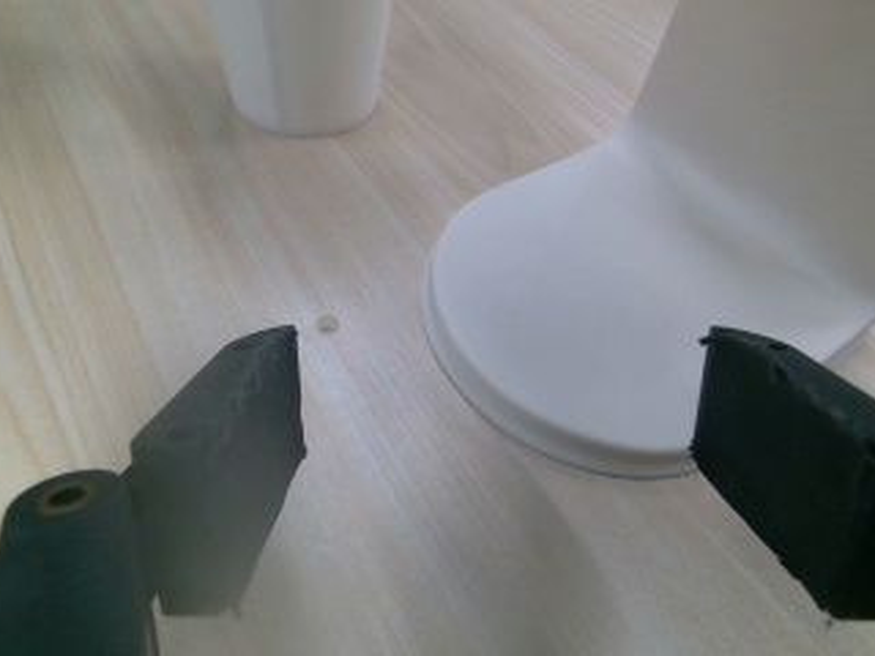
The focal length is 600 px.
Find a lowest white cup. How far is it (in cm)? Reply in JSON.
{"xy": [302, 47], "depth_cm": 18.5}
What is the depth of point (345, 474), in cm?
13.5
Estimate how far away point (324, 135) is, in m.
0.21
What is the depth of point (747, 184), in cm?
18.2
